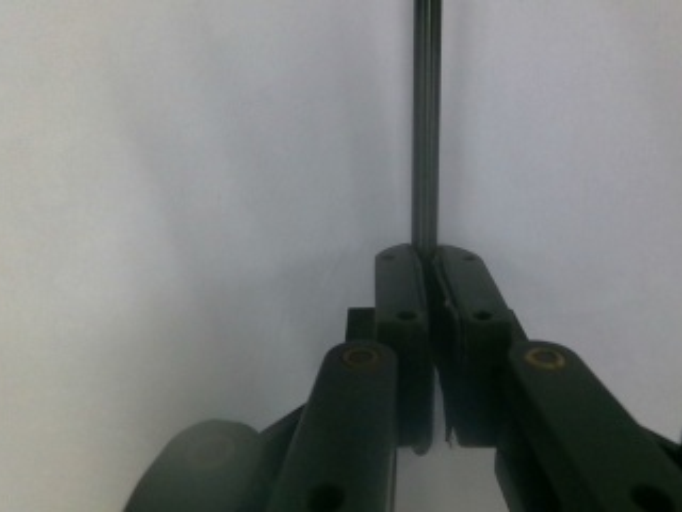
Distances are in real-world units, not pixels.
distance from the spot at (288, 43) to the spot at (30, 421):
11.7cm.
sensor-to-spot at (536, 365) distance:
6.4cm.
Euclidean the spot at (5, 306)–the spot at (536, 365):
13.0cm.
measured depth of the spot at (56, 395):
12.6cm.
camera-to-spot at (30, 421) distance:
12.7cm.
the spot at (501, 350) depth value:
7.0cm.
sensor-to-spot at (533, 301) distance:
10.5cm.
